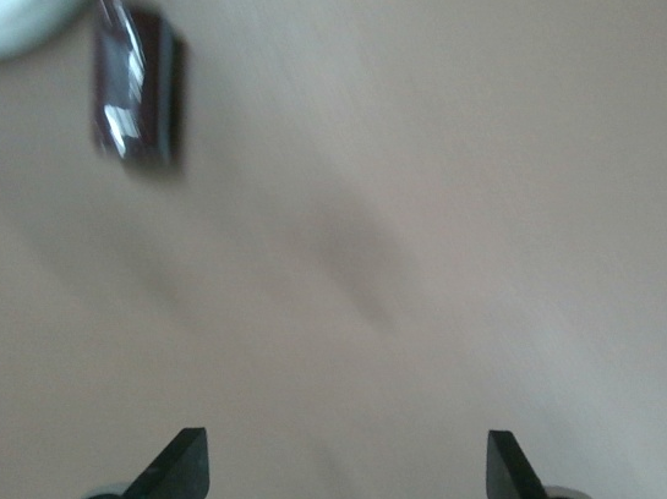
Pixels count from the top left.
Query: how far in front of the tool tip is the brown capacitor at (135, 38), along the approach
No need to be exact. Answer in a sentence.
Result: The fingertips would draw even with the brown capacitor at (135, 38) after a forward move of 5 cm.
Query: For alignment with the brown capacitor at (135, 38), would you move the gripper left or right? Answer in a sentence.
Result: Relative to the end effector, the brown capacitor at (135, 38) falls on the left.
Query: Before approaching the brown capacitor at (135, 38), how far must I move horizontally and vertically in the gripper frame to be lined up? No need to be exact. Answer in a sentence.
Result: The sideways and vertical offset from the gripper's axis to the brown capacitor at (135, 38) is 9 cm to the left and 16 cm up.
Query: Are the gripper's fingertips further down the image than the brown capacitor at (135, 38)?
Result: Yes.
